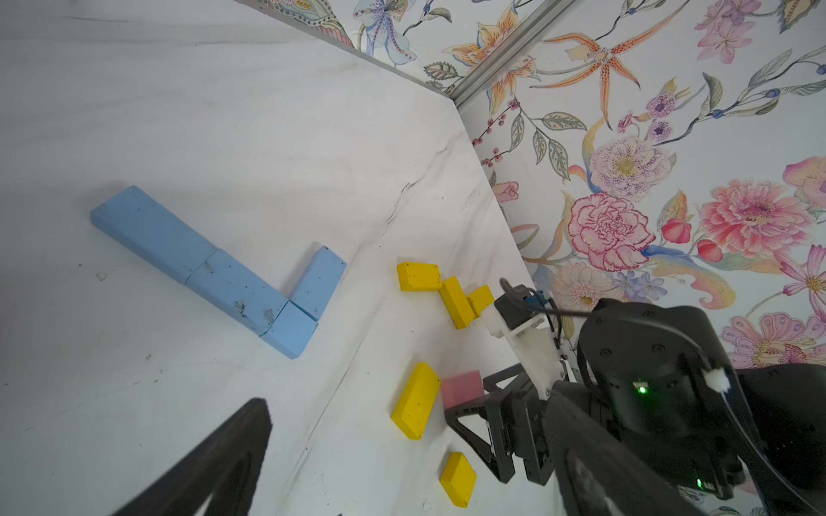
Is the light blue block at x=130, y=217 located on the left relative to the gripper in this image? Yes
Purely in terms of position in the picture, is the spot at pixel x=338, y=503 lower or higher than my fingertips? Lower
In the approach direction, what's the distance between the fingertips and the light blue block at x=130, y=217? 10.6 centimetres
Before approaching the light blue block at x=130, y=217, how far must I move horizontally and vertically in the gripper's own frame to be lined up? Left: 17.2 centimetres, up: 2.5 centimetres
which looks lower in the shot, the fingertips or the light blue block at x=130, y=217 The fingertips
